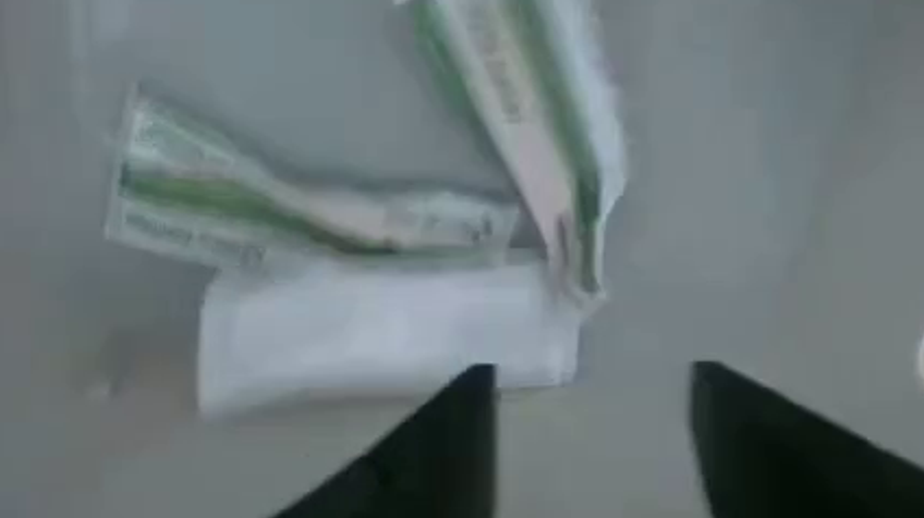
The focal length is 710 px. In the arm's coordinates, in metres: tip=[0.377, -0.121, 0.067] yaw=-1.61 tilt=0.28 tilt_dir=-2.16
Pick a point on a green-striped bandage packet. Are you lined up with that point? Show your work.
Green-striped bandage packet: at (502, 14)
Going straight down, the gripper lands at: (505, 223)
Error right in the picture ≈ 0.000 m
Error up in the picture ≈ 0.046 m
Picture right, in the arm's axes = (cos(yaw), sin(yaw)) = (cos(-1.61), sin(-1.61)) = (-0.039, -0.999)
Picture up, in the arm's axes = (-sin(yaw), cos(yaw)) = (0.999, -0.039)
Move = error right × picture right + error up × picture up = 0.000 × (-0.039, -0.999) + 0.046 × (0.999, -0.039) = (0.046, -0.002) m
Target = tip + move = (0.377, -0.121) + (0.046, -0.002) = (0.423, -0.123) m
Length of the move = √(0.046² + (-0.002)²) = 0.046 m
Lined up (within 0.02 m)? 0.046 ≥ 0.02, so no
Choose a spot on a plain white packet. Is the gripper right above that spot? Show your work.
Plain white packet: at (367, 331)
Going straight down, the gripper lands at: (505, 223)
Error right in the picture ≈ -0.034 m
Error up in the picture ≈ -0.023 m
Picture right, in the arm's axes = (cos(yaw), sin(yaw)) = (cos(-1.61), sin(-1.61)) = (-0.039, -0.999)
Picture up, in the arm's axes = (-sin(yaw), cos(yaw)) = (0.999, -0.039)
Move = error right × picture right + error up × picture up = -0.034 × (-0.039, -0.999) + (-0.023) × (0.999, -0.039) = (-0.022, 0.035) m
Target = tip + move = (0.377, -0.121) + (-0.022, 0.035) = (0.355, -0.086) m
Length of the move = √((-0.022)² + 0.035²) = 0.041 m
Lined up (within 0.02 m)? 0.041 ≥ 0.02, so no
